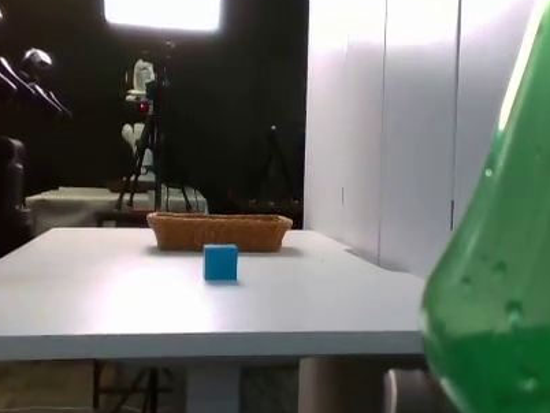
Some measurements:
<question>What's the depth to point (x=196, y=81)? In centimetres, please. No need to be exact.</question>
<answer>around 500 centimetres</answer>
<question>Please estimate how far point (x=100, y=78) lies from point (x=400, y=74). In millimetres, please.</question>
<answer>around 3767 millimetres</answer>
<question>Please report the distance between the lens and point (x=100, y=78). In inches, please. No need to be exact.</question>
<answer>around 199 inches</answer>
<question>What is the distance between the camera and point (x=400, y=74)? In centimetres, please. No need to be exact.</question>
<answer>around 155 centimetres</answer>
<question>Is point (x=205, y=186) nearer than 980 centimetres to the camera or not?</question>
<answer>yes</answer>
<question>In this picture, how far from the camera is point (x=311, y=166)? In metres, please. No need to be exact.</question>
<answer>around 2.41 metres</answer>
